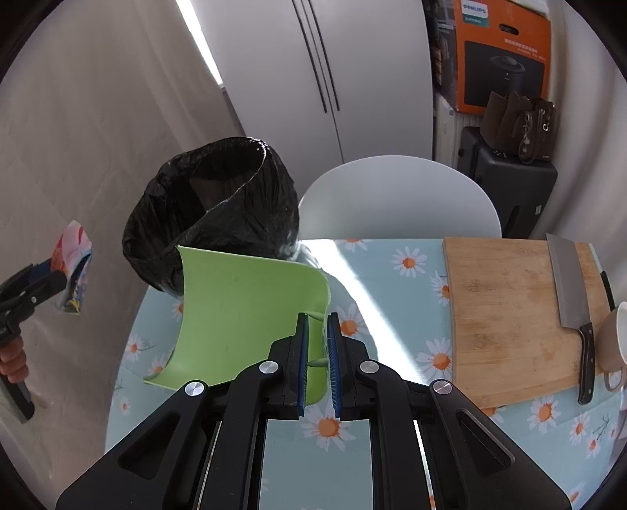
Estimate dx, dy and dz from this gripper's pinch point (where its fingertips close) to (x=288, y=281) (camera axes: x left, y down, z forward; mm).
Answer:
(15, -25, 10)

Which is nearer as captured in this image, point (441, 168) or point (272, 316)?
point (272, 316)

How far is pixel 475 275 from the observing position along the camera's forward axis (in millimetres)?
284

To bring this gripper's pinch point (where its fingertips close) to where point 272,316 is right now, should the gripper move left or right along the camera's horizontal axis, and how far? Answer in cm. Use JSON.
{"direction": "left", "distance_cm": 2.4}

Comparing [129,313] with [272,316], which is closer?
[272,316]

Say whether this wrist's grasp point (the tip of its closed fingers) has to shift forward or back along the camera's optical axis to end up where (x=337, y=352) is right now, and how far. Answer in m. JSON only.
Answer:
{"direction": "back", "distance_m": 0.041}

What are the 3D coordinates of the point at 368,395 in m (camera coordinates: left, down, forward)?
(-0.018, 0.043, 0.067)

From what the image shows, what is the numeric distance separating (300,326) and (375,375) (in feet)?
0.14

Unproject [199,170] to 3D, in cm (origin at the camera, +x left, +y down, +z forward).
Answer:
(19.6, -15.7, 36.4)

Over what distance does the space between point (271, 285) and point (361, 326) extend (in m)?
0.20

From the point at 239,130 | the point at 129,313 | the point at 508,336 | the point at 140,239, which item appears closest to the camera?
the point at 508,336

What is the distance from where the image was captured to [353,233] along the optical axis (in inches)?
17.14

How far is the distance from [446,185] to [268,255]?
31.7 cm

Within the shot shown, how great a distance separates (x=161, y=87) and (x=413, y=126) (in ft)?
3.71

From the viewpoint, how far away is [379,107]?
946mm

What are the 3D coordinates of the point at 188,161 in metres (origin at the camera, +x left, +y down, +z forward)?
(0.211, -0.168, 0.345)

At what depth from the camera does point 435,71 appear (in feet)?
2.40

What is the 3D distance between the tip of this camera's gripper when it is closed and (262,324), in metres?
0.03

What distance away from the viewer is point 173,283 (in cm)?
22.8

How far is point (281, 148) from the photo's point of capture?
1.24m

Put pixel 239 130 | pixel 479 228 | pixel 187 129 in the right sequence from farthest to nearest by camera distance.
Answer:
pixel 239 130 → pixel 187 129 → pixel 479 228

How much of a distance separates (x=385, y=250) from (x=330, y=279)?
0.10 metres

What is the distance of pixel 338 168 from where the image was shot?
0.42 meters

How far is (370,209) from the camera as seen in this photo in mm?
425

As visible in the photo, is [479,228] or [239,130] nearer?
[479,228]

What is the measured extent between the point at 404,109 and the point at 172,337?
1.23 metres

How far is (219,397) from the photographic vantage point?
0.07 meters
